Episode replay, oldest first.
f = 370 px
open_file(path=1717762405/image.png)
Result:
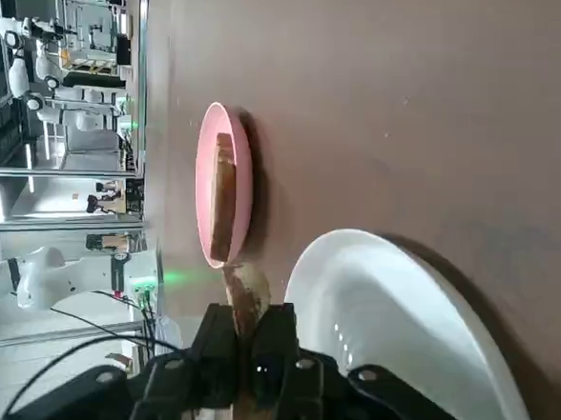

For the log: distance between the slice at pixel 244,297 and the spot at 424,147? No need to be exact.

It comes to 4 in.

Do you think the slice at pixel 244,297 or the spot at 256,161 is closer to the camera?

The slice at pixel 244,297 is nearer.

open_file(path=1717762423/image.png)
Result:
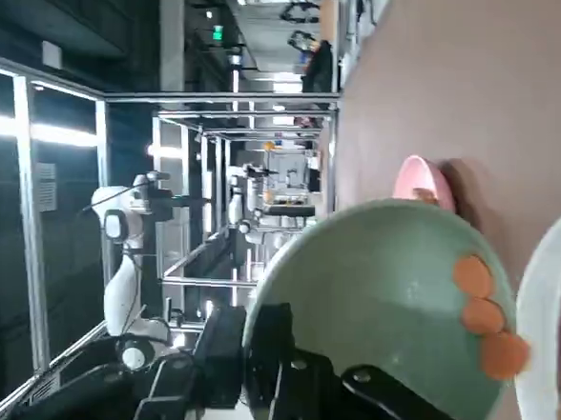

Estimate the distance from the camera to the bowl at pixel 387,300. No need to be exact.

Close to 7 in.

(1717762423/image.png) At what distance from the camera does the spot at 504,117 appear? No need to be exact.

Estimated at 11 in.

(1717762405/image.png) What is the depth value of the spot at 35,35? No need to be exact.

It's 103 in away.

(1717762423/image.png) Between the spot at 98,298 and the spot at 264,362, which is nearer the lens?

Looks like the spot at 264,362.

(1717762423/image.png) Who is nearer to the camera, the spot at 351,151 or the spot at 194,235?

The spot at 351,151 is closer.

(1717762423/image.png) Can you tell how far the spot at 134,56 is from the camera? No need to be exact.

Roughly 165 in.

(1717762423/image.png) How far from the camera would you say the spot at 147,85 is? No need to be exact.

175 in or so.

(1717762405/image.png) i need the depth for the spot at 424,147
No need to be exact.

7 in.

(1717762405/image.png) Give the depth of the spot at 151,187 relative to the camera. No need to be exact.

About 59 in.

